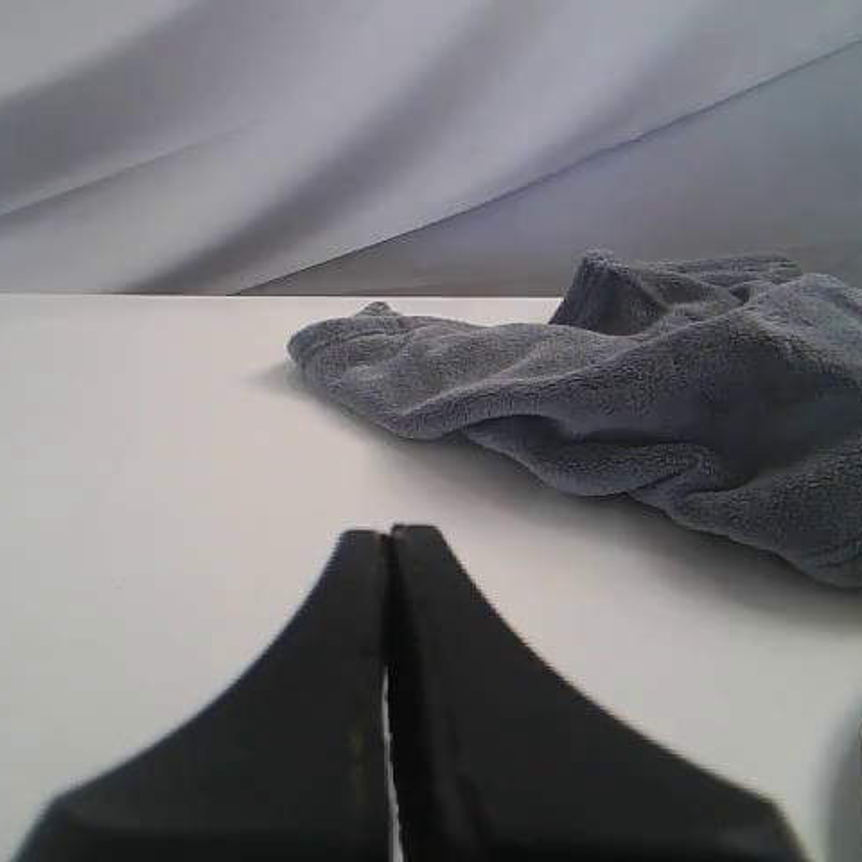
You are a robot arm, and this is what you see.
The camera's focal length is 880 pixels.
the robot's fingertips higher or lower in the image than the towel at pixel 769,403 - lower
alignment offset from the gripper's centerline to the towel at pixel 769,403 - right 0.17 m / down 0.07 m
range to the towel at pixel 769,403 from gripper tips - 0.33 m
